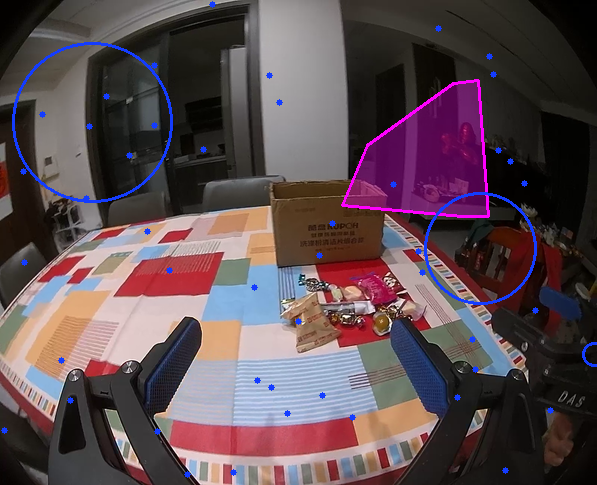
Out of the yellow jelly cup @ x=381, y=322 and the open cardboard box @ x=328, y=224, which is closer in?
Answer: the yellow jelly cup
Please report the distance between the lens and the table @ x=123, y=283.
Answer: 44.3 centimeters
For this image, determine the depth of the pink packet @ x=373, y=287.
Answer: 37.0 centimeters
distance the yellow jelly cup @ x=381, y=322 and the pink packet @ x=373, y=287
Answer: 7.1 centimeters
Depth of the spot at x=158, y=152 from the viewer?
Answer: 144.5 centimeters
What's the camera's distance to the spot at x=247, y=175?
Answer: 165.3 centimeters
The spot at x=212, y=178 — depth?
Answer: 332.4 centimeters
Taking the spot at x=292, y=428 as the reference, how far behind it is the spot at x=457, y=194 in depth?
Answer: 193.0 centimeters
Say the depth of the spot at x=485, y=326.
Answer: 28.5 centimeters
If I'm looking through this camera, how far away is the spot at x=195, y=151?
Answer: 343.5 centimeters
